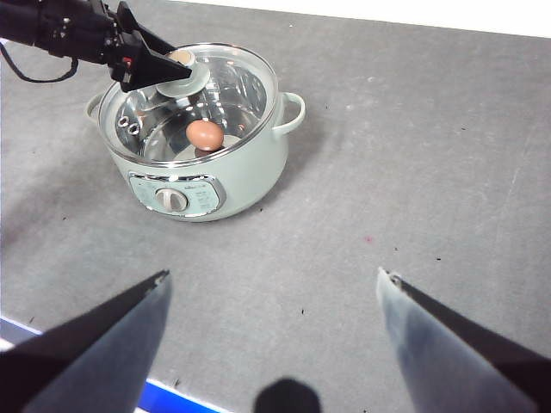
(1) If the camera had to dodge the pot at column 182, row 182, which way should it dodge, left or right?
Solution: right
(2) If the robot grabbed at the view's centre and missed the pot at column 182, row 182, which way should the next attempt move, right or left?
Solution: left
